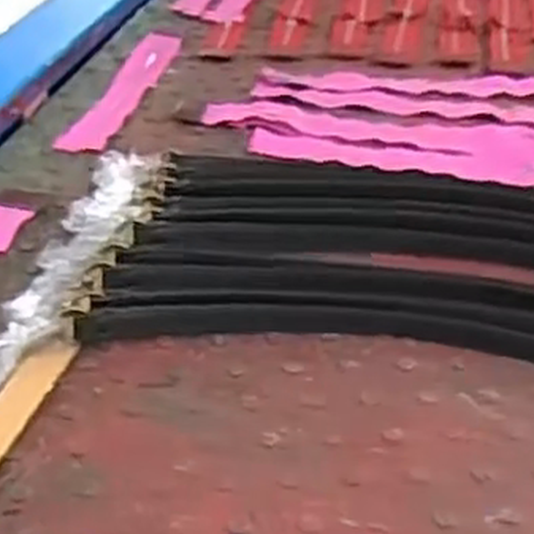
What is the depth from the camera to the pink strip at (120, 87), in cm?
85.2
